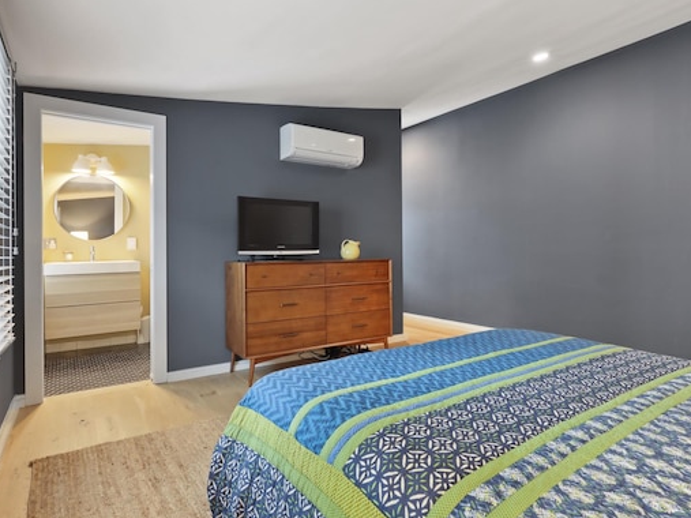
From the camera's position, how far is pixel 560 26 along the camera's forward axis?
2.77 m

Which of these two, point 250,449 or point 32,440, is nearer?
point 250,449

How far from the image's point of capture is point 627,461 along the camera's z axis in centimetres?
86

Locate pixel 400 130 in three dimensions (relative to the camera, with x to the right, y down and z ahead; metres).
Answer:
(0.58, -1.41, 4.26)

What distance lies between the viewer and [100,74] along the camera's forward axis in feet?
8.28

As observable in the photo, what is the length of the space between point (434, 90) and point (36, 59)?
10.5 ft

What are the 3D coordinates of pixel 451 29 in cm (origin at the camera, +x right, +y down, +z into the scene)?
(68, -149, 254)

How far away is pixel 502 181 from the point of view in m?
4.35

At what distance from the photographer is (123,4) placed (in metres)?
1.88

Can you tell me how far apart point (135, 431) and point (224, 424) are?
0.51 meters

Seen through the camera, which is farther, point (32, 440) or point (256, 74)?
point (256, 74)

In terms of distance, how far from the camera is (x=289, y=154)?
135 inches

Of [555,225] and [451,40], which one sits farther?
[555,225]

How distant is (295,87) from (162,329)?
88.2 inches

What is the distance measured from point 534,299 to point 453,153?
1962mm

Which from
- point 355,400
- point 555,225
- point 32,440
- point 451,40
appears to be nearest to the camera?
point 355,400

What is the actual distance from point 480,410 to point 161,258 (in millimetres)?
2711

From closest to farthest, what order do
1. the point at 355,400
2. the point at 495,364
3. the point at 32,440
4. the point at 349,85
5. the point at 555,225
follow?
1. the point at 355,400
2. the point at 495,364
3. the point at 32,440
4. the point at 349,85
5. the point at 555,225

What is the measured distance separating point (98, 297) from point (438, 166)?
13.7ft

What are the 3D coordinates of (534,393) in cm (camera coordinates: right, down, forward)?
(56, 40, 121)

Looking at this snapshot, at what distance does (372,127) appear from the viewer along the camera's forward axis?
161 inches

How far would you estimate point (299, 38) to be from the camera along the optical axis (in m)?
2.41

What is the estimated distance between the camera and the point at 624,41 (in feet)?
10.6
